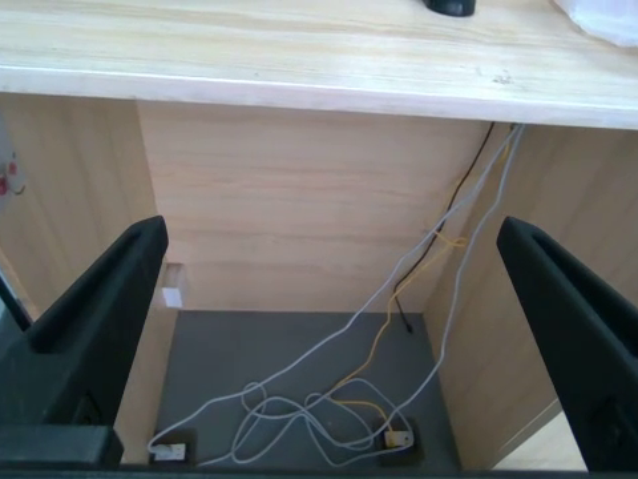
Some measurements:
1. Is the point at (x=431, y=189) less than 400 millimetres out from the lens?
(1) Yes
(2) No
(2) No
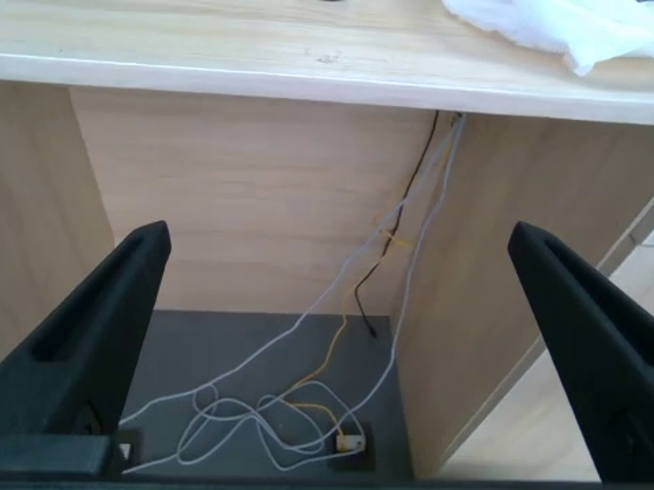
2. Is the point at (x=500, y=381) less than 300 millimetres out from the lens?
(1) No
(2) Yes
(1) No
